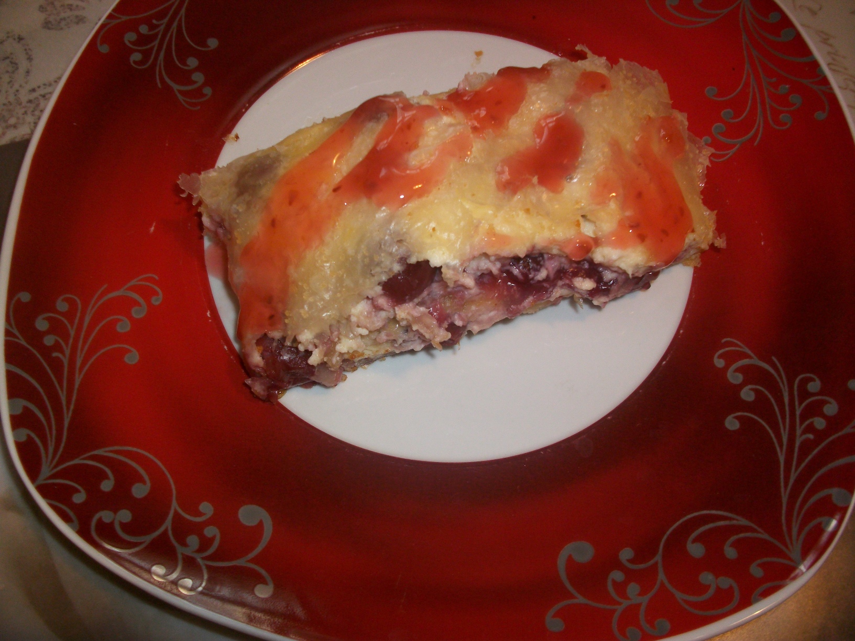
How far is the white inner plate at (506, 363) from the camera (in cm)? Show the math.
Edges: (220, 155), (687, 299)
Actual size ≈ 15.7 cm
Size in the image = √((687 − 220)² + (299 − 155)²) = 489 px
Focal length ≈ 760 px
Depth = focal length × actual size ÷ size in the image = 760 × 15.7 ÷ 489 = 24.4 cm
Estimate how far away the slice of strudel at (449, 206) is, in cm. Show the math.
Edges: (230, 283), (702, 141)
Actual size ≈ 14.4 cm
Size in the image = √((702 − 230)² + (283 − 141)²) = 493 px
Depth = focal length × actual size ÷ size in the image = 760 × 14.4 ÷ 493 = 22.2 cm
